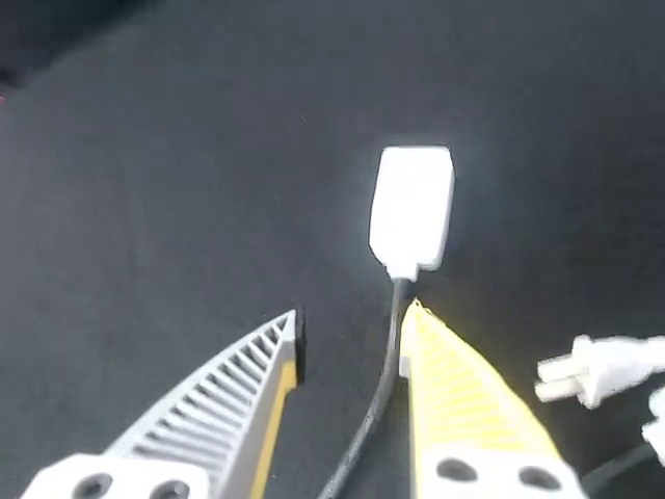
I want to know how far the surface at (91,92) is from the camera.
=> about 13.7 inches
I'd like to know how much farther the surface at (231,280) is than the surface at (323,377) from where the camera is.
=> about 1.4 inches
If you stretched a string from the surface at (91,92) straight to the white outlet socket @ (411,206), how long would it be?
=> about 10.6 inches
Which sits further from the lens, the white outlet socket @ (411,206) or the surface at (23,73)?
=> the surface at (23,73)
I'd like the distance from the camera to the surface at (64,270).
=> about 11.2 inches
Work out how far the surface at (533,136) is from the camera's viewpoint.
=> about 8.9 inches
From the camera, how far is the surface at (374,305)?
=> about 8.5 inches
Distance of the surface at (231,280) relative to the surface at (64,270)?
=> about 4.4 inches
